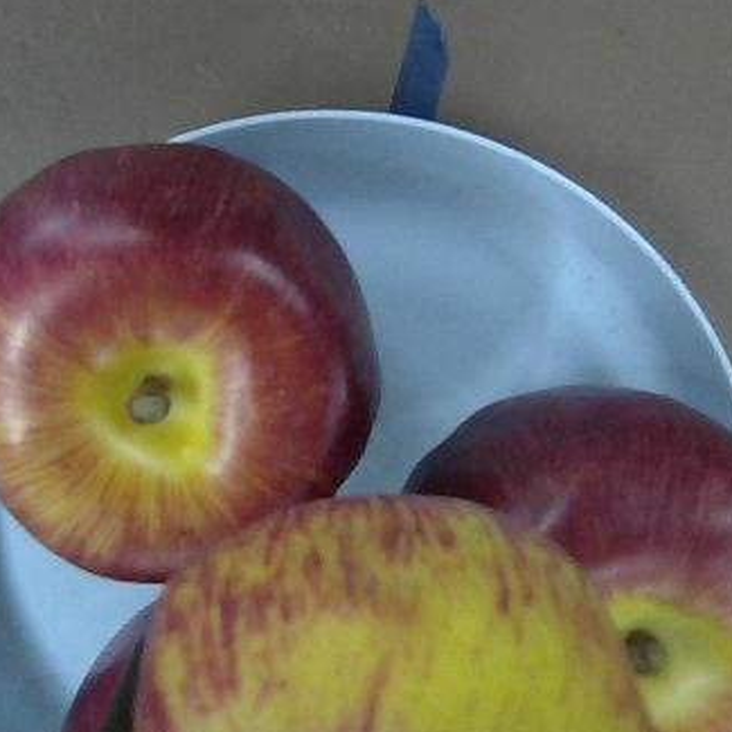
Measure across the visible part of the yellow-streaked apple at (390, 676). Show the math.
Actual span ≈ 5.6 cm
Endpoints: (140, 676), (634, 676)
Apparent span = 634 - 140 = 494 px
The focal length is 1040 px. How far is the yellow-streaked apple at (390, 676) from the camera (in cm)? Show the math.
Distance = focal length × actual span / apparent span = 1040 × 5.6 / 494 = 11.8 cm
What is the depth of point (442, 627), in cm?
11.2
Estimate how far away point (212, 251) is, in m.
0.164
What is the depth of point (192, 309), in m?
0.164
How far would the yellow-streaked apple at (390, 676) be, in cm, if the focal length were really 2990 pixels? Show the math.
Distance = focal length × actual span / apparent span = 2990 × 5.6 / 494 = 33.9 cm
